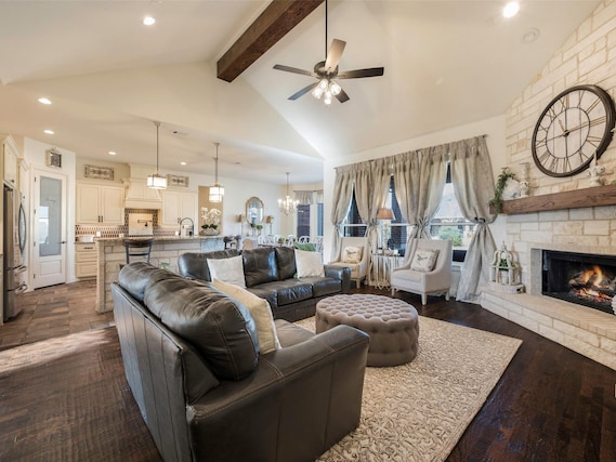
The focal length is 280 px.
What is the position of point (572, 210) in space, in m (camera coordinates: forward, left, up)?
(3.37, -3.03, 0.24)

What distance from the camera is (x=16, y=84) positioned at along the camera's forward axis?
3112 millimetres

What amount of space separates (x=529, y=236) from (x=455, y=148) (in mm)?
1751

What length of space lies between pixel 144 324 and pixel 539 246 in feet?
14.8

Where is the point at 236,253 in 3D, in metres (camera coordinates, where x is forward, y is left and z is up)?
(3.65, 0.97, -0.30)

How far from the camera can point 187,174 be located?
816 centimetres

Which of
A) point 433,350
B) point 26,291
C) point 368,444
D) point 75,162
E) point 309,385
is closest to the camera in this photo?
point 309,385

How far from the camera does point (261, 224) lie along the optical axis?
10.0 metres

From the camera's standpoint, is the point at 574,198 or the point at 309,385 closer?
the point at 309,385

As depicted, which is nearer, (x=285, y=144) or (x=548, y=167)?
(x=548, y=167)

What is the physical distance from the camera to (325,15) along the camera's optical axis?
3606mm

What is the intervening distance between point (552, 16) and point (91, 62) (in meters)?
5.36

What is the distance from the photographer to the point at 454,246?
5100mm

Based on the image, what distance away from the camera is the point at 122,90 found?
3.80 metres

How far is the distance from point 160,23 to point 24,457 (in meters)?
3.97

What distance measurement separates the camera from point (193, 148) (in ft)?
18.7

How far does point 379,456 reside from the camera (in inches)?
58.0

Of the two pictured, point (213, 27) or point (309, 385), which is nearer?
point (309, 385)

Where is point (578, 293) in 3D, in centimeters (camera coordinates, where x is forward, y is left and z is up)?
(348, -321, -75)

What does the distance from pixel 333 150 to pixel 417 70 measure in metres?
2.59

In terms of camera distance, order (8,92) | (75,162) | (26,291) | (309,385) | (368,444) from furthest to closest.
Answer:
(75,162) > (26,291) > (8,92) > (368,444) > (309,385)

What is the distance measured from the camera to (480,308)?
4.19 m

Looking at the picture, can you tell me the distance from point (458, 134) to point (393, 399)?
14.5ft
